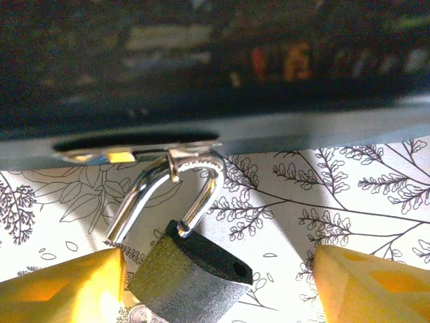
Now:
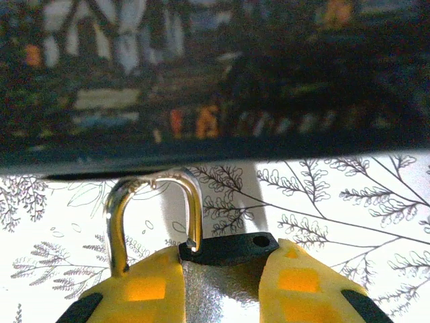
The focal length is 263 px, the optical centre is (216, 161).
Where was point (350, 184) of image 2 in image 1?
[367, 173]
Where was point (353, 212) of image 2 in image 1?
[373, 201]
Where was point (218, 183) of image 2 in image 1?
[232, 182]
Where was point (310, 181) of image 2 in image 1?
[327, 172]
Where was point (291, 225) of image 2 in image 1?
[313, 220]
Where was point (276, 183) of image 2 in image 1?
[293, 177]
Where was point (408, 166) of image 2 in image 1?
[420, 151]
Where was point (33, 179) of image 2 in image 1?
[18, 194]
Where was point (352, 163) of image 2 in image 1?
[367, 152]
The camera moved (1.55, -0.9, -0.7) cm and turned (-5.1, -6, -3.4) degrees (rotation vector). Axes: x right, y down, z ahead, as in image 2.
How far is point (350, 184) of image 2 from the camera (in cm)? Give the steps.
Same point in image 1: (367, 173)
Lens distortion: small
With the camera's turn undone = (367, 173) rotated by (5.1, 6, 3.4) degrees = (405, 160)
Disparity in x = 405 - 350 = 55 px
Pixels from centre = 405 - 216 = 189 px
Depth = (focal length * move right - pixels from centre * move ahead) / disparity = (263 * 1.55 - 189 * (-0.7)) / 55 = (407.65 - (-132.3)) / 55 = 539.95 / 55 = 9.8 cm
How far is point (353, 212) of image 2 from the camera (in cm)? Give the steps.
Same point in image 1: (373, 201)
Lens distortion: small
With the camera's turn undone = (373, 201) rotated by (5.1, 6, 3.4) degrees = (409, 190)
Disparity in x = 409 - 353 = 56 px
Pixels from centre = 409 - 216 = 193 px
Depth = (focal length * move right - pixels from centre * move ahead) / disparity = (263 * 1.55 - 193 * (-0.7)) / 56 = (407.65 - (-135.1)) / 56 = 542.75 / 56 = 9.7 cm
